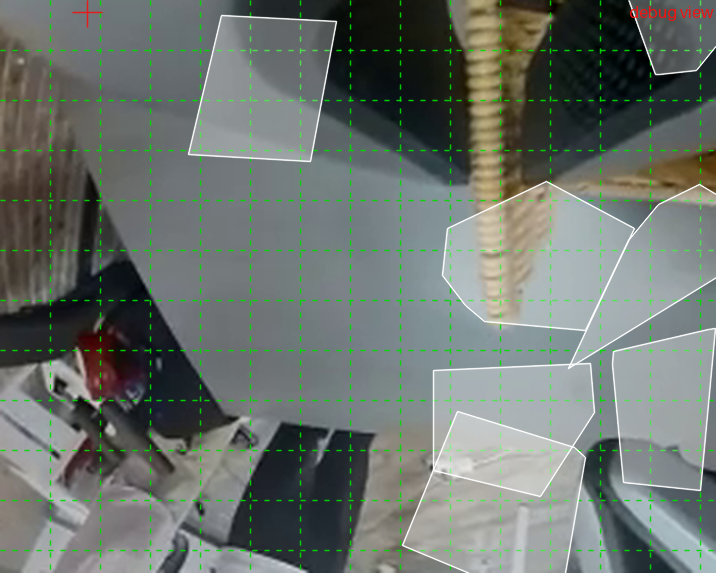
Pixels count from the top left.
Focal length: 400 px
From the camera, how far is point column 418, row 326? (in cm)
42.6 cm

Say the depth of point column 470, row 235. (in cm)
34.6 cm

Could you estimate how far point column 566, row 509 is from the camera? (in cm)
185.5 cm

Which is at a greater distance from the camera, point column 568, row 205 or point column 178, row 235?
Point column 178, row 235

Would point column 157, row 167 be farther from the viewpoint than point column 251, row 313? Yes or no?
No

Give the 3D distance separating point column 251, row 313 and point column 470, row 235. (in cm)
27.9 cm

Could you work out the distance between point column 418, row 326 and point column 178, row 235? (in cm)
28.0 cm

